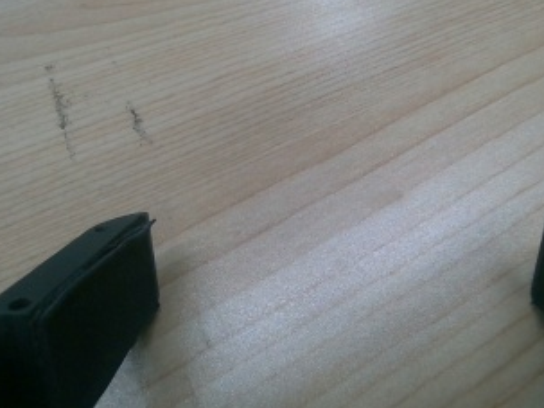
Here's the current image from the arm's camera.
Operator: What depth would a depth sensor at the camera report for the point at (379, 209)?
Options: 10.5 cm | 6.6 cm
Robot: 10.5 cm
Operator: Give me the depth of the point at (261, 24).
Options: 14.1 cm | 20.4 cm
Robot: 14.1 cm
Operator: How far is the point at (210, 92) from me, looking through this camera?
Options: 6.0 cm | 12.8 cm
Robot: 12.8 cm
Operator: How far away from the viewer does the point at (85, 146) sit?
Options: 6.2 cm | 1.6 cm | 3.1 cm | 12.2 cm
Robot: 12.2 cm
